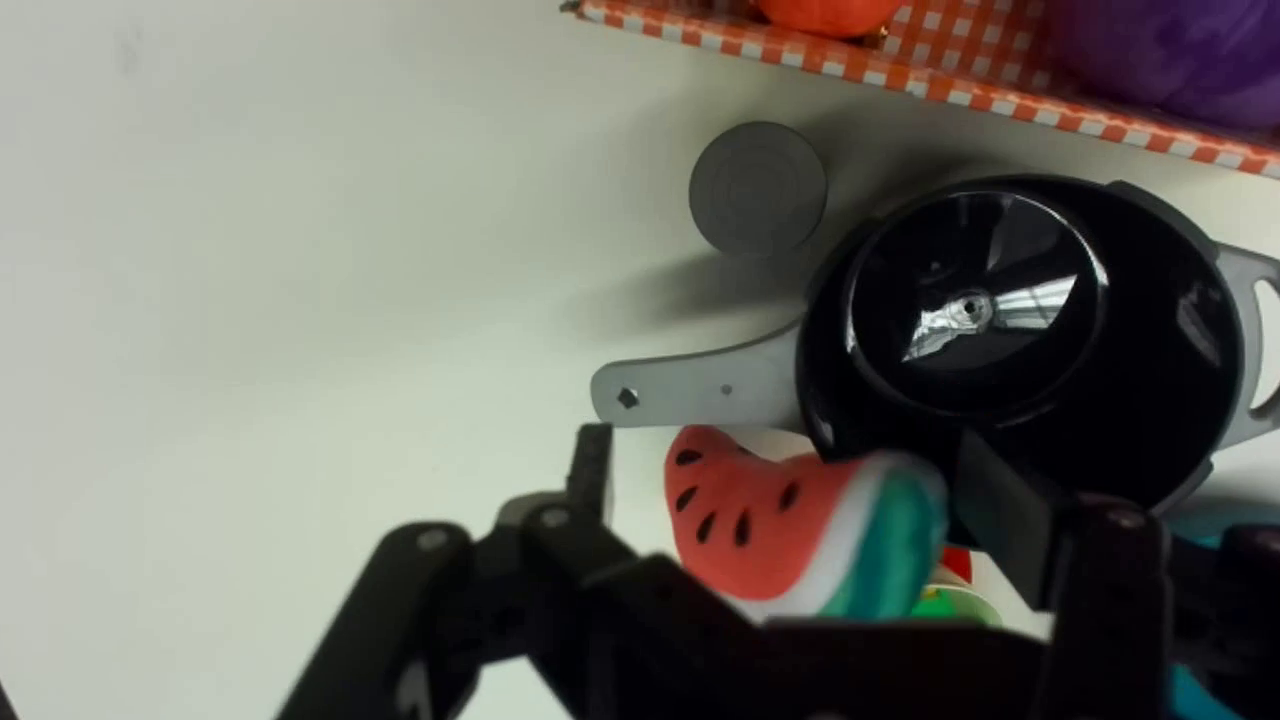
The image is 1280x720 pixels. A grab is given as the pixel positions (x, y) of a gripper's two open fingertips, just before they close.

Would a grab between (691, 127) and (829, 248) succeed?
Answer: No

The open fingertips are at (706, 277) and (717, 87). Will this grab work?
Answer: Yes

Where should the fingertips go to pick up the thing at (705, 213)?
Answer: [[753, 266], [769, 102]]

